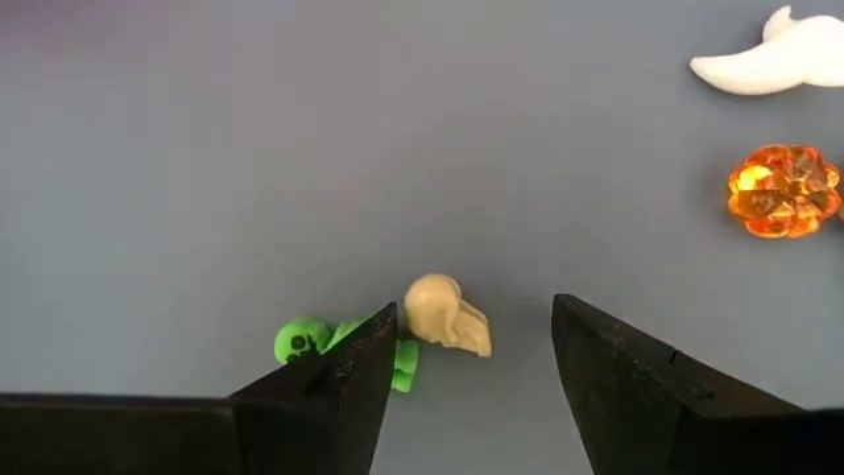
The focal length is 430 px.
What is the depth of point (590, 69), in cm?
11.4
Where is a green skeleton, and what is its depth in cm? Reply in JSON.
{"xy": [306, 335], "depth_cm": 10.2}
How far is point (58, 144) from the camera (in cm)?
11.5
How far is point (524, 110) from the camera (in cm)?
11.4
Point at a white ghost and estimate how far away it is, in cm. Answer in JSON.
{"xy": [795, 58], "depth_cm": 10.4}
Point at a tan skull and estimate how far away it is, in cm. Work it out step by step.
Location: (446, 322)
Edge pixels: (405, 300), (487, 322)
Size in the image = √((487 − 405)² + (322 − 300)²) = 85 px
Real size ≈ 2.1 cm
Distance = focal length × real size / size in the image = 430 × 2.1 / 85 = 10.6 cm
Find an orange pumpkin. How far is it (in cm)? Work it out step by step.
Location: (783, 182)
Edge pixels: (784, 145), (784, 236)
Size in the image = 236 − 145 = 91 px
Real size ≈ 2.3 cm
Distance = focal length × real size / size in the image = 430 × 2.3 / 91 = 10.9 cm
